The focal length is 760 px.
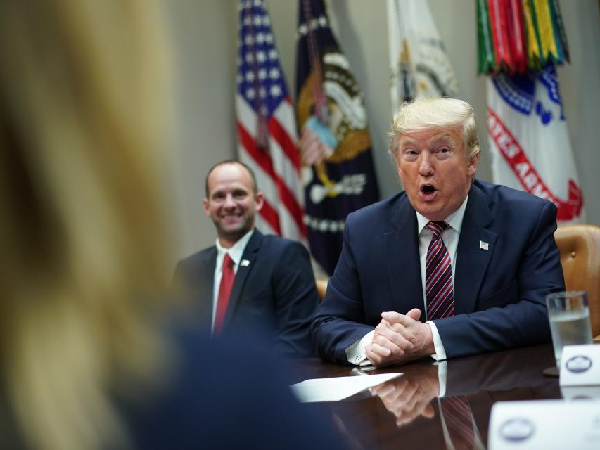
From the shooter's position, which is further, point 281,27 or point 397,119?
point 281,27

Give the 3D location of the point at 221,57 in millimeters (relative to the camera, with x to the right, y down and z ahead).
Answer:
(-616, -1313, 5922)

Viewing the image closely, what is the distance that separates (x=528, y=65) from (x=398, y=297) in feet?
8.90

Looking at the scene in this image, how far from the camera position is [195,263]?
13.8 feet

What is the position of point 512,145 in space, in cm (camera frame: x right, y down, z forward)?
(140, -53, 494)

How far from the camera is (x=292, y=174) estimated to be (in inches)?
222

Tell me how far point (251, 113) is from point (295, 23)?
2.96 ft

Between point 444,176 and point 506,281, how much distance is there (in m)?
0.44

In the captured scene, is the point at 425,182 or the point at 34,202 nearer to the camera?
the point at 34,202

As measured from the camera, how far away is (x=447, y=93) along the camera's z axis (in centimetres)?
517

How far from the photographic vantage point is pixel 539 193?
4848mm

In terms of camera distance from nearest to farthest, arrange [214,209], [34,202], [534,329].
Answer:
[34,202]
[534,329]
[214,209]

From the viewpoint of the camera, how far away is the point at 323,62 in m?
5.52

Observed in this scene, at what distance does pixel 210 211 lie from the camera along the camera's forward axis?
4.35 m

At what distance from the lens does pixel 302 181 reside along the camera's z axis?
554 cm

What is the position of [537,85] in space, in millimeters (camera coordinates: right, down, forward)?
(1535, -904, 4864)

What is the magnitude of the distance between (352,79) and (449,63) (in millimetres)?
708

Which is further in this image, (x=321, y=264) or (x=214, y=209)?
(x=321, y=264)

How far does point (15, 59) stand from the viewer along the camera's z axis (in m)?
0.43

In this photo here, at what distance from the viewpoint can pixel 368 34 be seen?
5800 millimetres

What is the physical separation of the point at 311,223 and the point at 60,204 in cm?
509

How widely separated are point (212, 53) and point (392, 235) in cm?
358

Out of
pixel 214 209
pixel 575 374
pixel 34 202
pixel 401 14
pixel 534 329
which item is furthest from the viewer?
pixel 401 14
